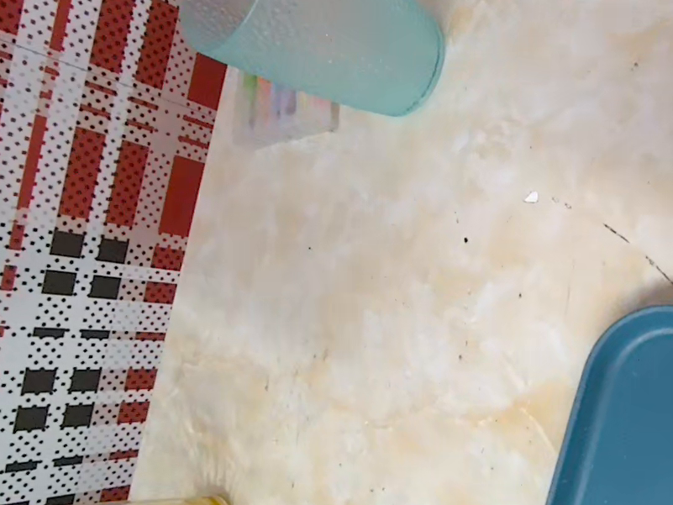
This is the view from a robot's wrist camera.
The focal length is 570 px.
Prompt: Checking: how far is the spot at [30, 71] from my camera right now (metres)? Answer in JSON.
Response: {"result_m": 0.501}

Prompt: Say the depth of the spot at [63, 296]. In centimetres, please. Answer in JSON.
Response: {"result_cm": 54.3}

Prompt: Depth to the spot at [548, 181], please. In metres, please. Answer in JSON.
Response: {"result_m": 0.255}

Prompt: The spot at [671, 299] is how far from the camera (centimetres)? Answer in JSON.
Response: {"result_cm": 20.2}

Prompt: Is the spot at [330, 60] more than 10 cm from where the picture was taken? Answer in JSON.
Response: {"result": true}

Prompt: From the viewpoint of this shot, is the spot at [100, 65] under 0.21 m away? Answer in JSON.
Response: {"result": false}

